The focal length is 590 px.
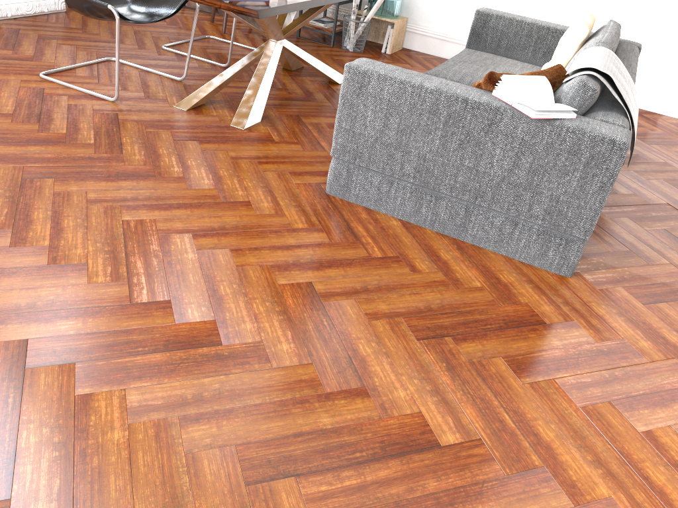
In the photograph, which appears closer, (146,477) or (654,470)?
(146,477)

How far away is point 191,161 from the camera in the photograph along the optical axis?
3036mm

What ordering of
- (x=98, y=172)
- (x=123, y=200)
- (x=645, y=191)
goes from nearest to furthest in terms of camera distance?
(x=123, y=200)
(x=98, y=172)
(x=645, y=191)

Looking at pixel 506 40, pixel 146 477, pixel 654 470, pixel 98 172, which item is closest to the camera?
pixel 146 477

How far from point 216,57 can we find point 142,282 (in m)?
3.08

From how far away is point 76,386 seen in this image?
1.69 m

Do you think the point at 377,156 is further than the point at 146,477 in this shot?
Yes

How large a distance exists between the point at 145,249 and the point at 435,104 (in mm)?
1347

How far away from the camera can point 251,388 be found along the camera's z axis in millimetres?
1780

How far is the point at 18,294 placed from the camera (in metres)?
1.98

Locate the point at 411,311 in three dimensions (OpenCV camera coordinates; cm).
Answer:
(27, 17, 222)

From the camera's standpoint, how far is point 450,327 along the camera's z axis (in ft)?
7.15

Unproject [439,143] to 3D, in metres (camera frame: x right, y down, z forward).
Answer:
(0.44, -0.54, 2.58)

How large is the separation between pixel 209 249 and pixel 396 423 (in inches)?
42.7

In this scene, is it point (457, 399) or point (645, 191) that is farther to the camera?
point (645, 191)

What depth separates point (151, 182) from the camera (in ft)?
9.12

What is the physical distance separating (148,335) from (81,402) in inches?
12.8

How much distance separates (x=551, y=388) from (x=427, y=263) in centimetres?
77

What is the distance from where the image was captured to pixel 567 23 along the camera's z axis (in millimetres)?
5277

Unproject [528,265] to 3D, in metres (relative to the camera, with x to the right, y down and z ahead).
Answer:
(0.86, -0.01, 2.65)

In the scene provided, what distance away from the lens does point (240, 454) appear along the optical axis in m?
1.57

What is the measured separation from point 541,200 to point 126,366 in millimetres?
1771

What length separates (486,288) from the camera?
2.44 m
